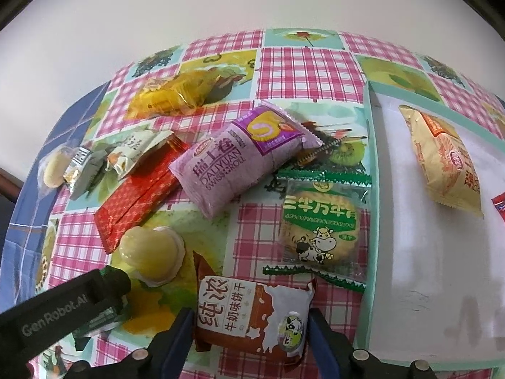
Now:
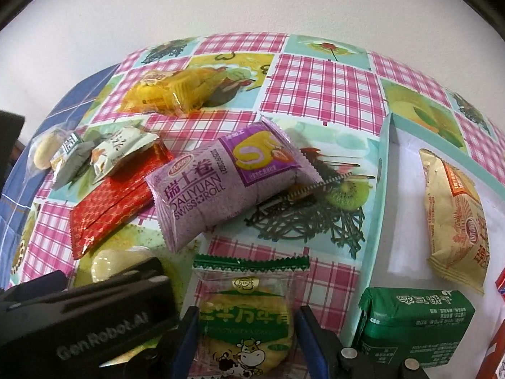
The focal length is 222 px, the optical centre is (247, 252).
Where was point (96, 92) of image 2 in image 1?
[92, 111]
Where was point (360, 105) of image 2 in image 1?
[341, 80]
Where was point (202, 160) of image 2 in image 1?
[222, 139]
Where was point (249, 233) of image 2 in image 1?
[271, 197]
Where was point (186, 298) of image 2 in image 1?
[225, 261]
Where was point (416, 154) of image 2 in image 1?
[398, 112]
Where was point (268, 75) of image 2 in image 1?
[255, 68]
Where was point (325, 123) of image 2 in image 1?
[315, 100]
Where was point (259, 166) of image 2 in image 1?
[271, 137]
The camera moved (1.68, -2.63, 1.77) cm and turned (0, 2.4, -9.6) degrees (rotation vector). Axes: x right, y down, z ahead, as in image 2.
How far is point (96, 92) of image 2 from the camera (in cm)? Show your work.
Match in image 1: (92, 111)
Lens distortion: too large to triangulate
Depth ≈ 26.7 cm
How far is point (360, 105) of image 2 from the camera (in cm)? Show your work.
Match in image 1: (341, 80)
Lens distortion: too large to triangulate
Depth ≈ 16.2 cm
